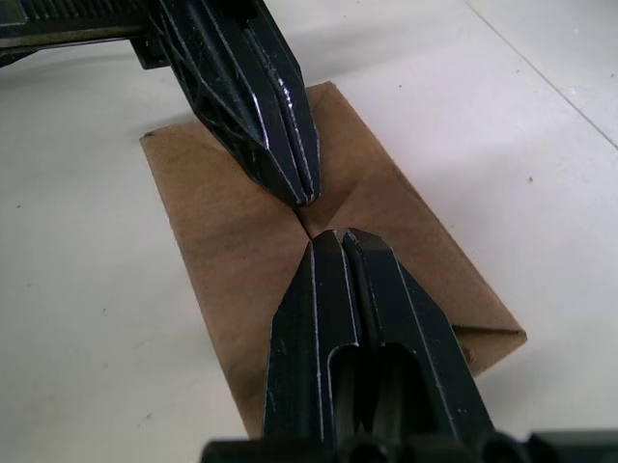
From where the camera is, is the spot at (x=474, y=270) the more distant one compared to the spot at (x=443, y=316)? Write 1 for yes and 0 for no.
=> 1
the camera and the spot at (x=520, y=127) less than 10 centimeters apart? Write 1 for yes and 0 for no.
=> 0
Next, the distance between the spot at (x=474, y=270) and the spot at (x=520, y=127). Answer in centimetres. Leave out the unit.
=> 15.1
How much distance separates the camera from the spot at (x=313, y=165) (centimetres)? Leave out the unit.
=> 9.9
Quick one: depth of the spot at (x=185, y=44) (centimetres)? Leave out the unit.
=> 9.5
